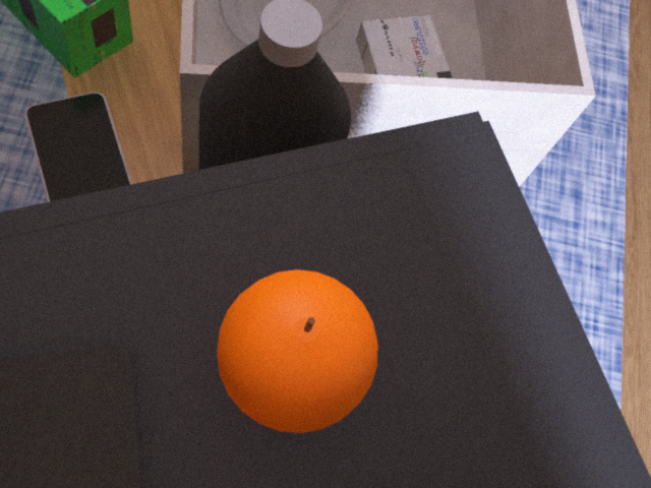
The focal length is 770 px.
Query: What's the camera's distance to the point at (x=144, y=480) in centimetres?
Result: about 29.2 cm
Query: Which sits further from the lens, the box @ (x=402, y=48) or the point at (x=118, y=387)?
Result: the box @ (x=402, y=48)
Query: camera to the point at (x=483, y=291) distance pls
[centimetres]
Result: about 34.5 cm
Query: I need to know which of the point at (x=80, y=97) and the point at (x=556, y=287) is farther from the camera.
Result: the point at (x=80, y=97)
